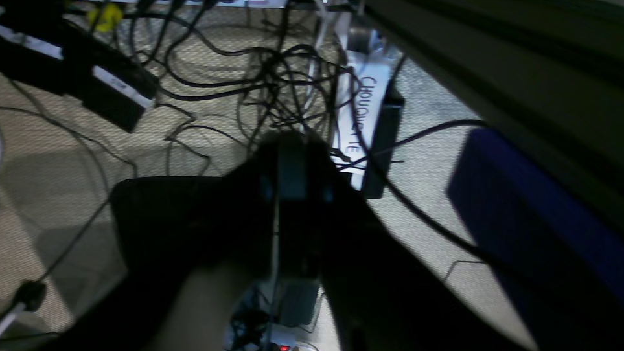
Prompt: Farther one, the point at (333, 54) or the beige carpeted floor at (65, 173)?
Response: Probably the beige carpeted floor at (65, 173).

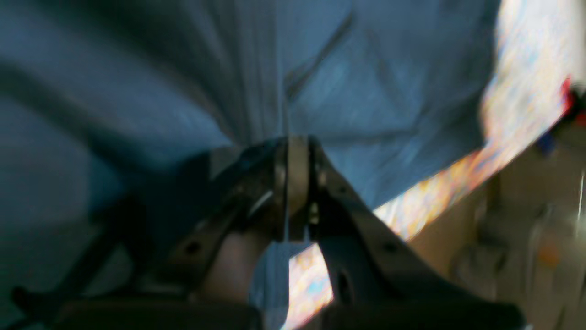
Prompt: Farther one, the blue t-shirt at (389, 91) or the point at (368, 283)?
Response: Probably the blue t-shirt at (389, 91).

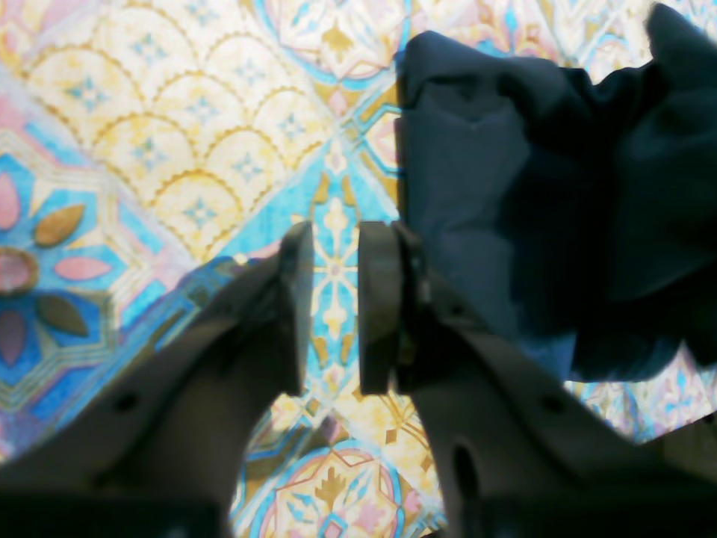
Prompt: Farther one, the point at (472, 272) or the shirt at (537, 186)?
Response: Probably the shirt at (537, 186).

